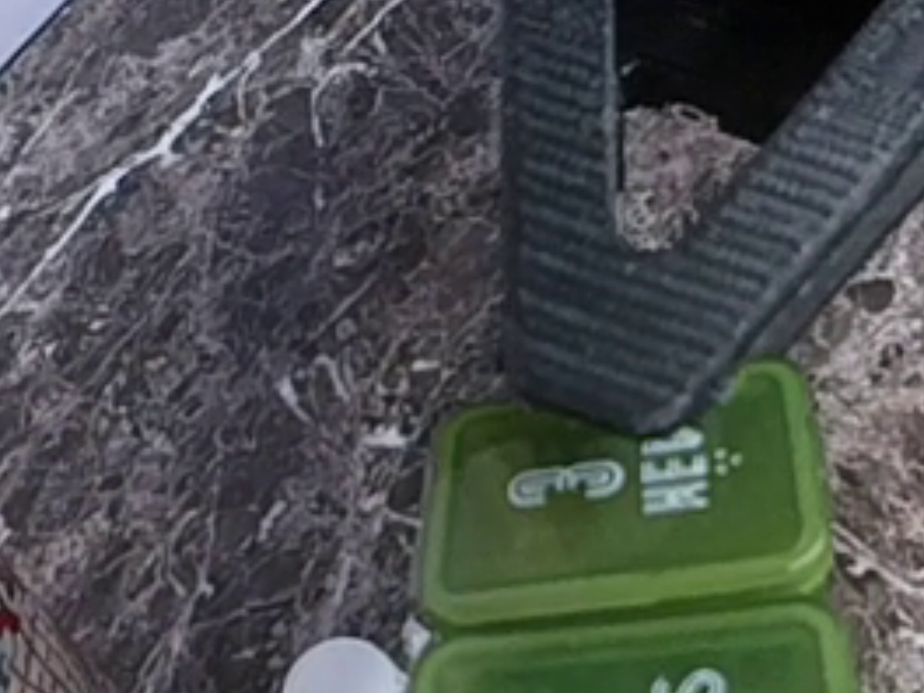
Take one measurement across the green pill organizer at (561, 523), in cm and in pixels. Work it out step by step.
Physical size ≈ 4.0 cm
Edges: (424, 518), (824, 476)
Size in pixels = √((824 − 424)² + (518 − 476)²) = 402 px
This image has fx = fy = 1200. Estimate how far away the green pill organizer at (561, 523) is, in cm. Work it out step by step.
Distance = focal length × physical size ÷ size in pixels = 1200 × 4.0 ÷ 402 = 11.9 cm
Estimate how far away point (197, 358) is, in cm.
42.5
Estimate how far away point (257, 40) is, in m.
0.550
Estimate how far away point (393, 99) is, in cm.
50.5
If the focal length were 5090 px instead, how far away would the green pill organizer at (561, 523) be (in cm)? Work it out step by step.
Distance = focal length × physical size ÷ size in pixels = 5090 × 4.0 ÷ 402 = 50.6 cm
